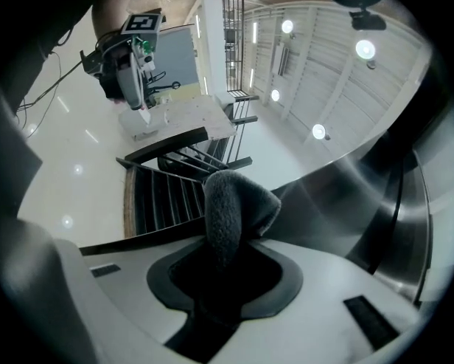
Q: need distance the spot at pixel <128, 157> to the spot at pixel <159, 144>
[m] Digits only.
A: 0.53
Q: Work out how far the spot at pixel <122, 180> is from the camera's viewpoint. [m] Digits only.
A: 1.16
Q: How distant is the spot at pixel <139, 186> from the spot at pixel <122, 180>? [m] Digits only.
A: 0.25
Q: Tell me: the spot at pixel <128, 157> or the spot at pixel <212, 126>, which is nearer the camera?
A: spot at pixel <128, 157>
Q: Am I right that the spot at pixel <159, 144> is closer to the camera than the spot at pixel <196, 148>, or not?
A: yes
